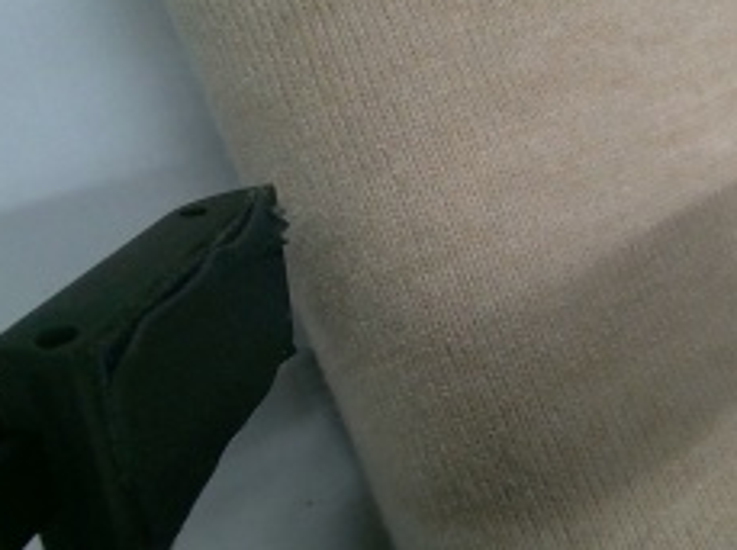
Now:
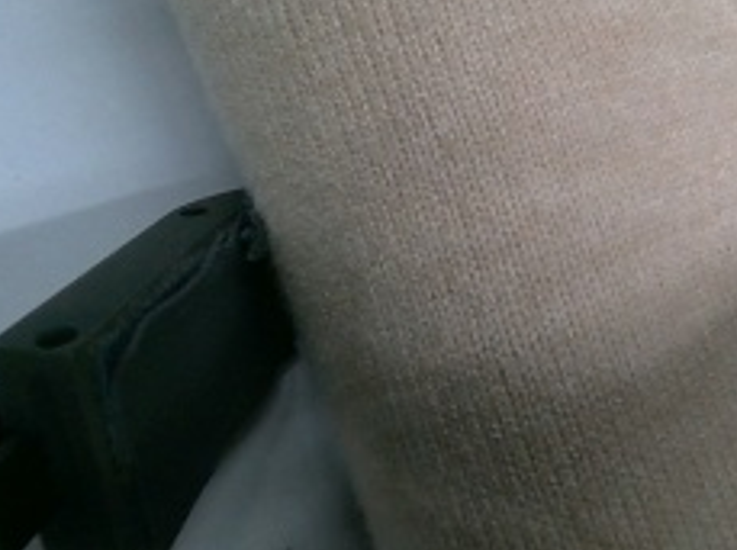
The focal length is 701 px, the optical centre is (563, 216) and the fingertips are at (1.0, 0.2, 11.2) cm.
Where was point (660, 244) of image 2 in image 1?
[569, 247]
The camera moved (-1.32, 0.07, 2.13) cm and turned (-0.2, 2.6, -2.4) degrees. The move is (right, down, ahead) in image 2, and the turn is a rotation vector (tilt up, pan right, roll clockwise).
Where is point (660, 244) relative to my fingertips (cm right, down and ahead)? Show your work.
Same point in image 1: (569, 247)
Lens distortion: small
Corrected for the turn = (569, 247) rotated by (0.2, -2.6, 2.4) degrees = (536, 244)
Parallax in x = 536 - 660 = -124 px
Pixels from centre = 536 - 563 = -27 px
Depth = (focal length * move right - pixels from centre * move ahead) / parallax = (701 * (-1.32) - (-27) * 2.13) / (-124) = (-925.32 - (-57.51)) / (-124) = -867.81 / (-124) = 7.0 cm
Right of the camera = (x - centre x) * depth / focal length = (660 - 563) * 7.0 / 701 = 1.0 cm
Down from the camera = (y - centre y) * depth / focal length = (244 - 216) * 7.0 / 701 = 0.3 cm
Offset = (right, down, depth) - fingertips = (1.0, 0.3, 7.0) - (1.0, 0.2, 11.2) = (0.0, 0.1, -4.2) cm
Between the fingers? maybe
